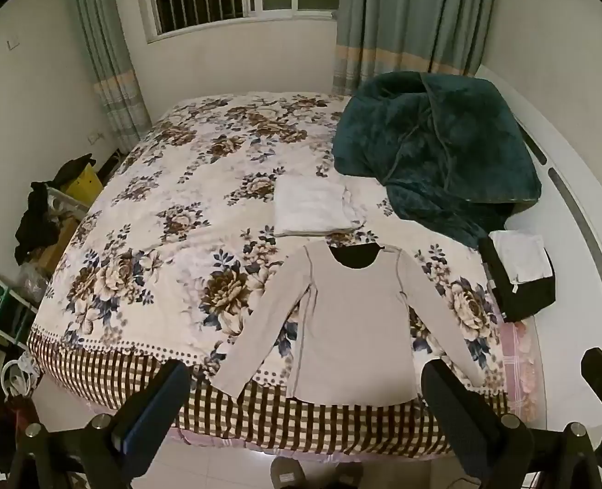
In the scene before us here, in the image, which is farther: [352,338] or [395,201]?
[395,201]

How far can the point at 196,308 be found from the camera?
11.26 inches

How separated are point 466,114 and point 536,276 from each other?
252 millimetres

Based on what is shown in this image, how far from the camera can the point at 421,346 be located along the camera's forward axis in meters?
0.267

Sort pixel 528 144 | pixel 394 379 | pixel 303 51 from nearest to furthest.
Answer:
pixel 394 379
pixel 528 144
pixel 303 51

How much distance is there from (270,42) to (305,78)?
13.34 inches

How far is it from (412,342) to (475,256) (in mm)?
172

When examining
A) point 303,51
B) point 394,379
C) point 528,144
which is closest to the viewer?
point 394,379

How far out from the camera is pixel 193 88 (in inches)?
67.14

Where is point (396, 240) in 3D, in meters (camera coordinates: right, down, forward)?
(0.121, -0.007, 0.346)

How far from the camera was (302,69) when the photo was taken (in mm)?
1553

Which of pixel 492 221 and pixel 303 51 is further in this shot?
pixel 303 51

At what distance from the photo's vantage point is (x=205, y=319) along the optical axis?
10.97 inches

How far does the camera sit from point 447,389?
0.214 feet

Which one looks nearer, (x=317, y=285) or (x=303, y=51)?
(x=317, y=285)

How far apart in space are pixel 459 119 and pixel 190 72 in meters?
1.912

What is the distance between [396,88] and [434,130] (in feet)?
0.303

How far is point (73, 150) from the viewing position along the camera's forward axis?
1561 mm

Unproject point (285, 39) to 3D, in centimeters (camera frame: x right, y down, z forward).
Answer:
(-9.5, -127.5, 141.1)

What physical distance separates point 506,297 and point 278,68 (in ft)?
5.889

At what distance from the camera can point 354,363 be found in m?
0.255

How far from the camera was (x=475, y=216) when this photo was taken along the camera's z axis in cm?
35.6

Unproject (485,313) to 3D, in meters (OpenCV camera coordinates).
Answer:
(0.237, 0.082, 0.299)
